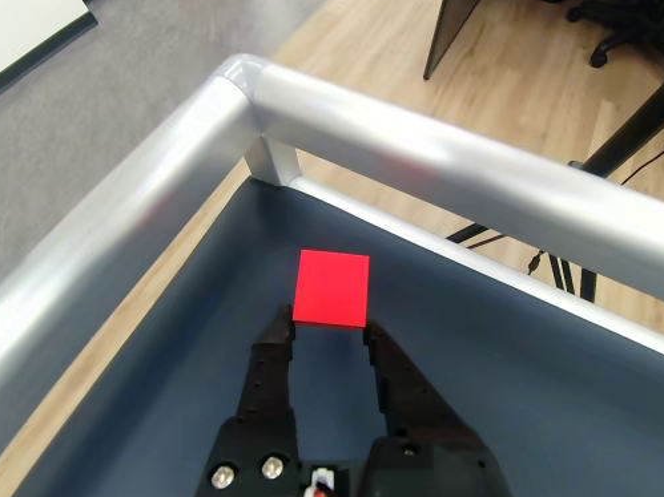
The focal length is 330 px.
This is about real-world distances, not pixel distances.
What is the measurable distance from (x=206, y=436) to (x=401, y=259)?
0.424 ft

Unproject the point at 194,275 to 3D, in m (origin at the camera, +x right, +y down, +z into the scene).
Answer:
(-0.076, 0.015, 0.185)

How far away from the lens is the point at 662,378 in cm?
15.4

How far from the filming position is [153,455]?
0.157m

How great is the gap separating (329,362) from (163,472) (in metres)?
0.089

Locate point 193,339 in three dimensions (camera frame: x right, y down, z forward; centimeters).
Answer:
(-7.1, 4.7, 17.4)

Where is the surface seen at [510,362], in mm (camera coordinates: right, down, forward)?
(87, 55, 161)

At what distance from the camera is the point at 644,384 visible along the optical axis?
0.505ft

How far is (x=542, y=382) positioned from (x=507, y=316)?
3.2cm

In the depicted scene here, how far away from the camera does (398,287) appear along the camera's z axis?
0.576ft

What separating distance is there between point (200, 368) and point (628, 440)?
0.203m

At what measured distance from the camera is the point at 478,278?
0.175m

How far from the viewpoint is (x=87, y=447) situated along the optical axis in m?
0.159

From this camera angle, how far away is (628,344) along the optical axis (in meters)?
0.160

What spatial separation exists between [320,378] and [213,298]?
0.232 ft

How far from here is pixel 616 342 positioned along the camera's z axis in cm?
16.1

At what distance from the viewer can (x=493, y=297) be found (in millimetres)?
171
